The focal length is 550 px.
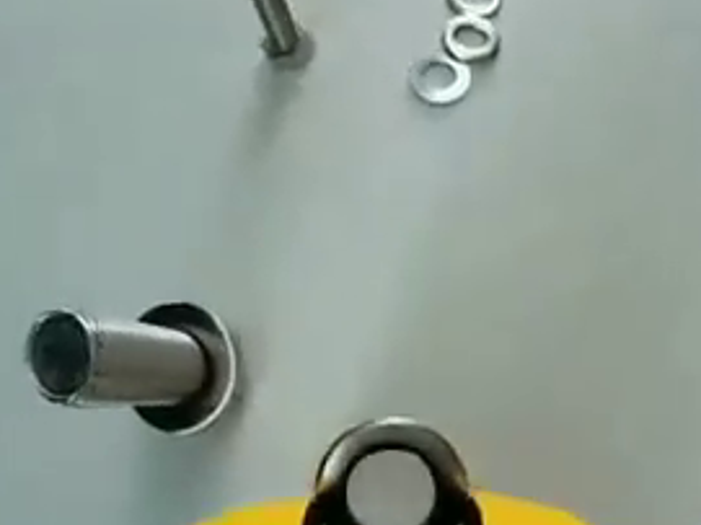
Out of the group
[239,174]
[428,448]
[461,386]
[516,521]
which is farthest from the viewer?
[239,174]

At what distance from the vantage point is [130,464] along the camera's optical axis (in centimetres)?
15.3

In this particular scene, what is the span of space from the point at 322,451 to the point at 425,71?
0.120 m

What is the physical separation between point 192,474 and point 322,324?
0.197 ft

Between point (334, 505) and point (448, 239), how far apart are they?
0.262 feet

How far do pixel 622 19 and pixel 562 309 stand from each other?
0.108 m

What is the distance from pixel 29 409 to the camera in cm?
16.1

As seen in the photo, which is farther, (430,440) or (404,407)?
(404,407)

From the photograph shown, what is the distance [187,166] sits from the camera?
0.171m

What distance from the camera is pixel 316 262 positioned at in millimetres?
159

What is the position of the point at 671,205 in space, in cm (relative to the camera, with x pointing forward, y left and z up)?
(14.9, -9.9, 1.8)

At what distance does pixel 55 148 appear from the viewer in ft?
0.594

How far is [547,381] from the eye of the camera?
143 millimetres

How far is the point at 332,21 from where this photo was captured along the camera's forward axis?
177mm

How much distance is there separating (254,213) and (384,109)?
5.1cm

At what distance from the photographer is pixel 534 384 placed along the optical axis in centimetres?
14.3

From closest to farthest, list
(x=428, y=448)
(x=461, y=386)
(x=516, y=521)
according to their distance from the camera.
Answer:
1. (x=516, y=521)
2. (x=428, y=448)
3. (x=461, y=386)

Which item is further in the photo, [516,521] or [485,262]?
[485,262]

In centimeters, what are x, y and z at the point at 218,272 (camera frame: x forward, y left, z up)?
(16.2, 4.0, -0.3)

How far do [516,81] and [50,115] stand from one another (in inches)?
6.75

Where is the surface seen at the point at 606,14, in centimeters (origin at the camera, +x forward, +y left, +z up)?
(16.6, -9.0, 8.9)

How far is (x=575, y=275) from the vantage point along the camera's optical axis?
14.8cm
